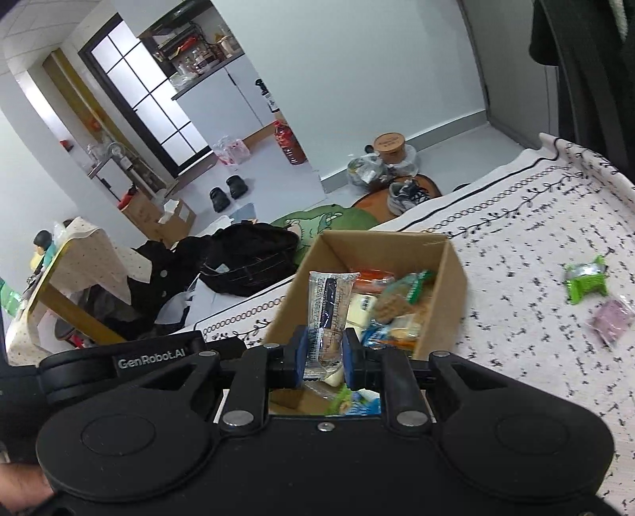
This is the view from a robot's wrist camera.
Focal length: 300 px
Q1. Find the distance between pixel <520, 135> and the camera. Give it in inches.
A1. roughly 40.4 inches

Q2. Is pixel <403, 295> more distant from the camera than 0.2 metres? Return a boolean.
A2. true

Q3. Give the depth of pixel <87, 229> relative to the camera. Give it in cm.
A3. roughly 66.3 centimetres

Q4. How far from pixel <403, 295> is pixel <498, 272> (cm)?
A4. roughly 12.8 centimetres

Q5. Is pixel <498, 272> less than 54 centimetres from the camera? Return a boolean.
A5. true

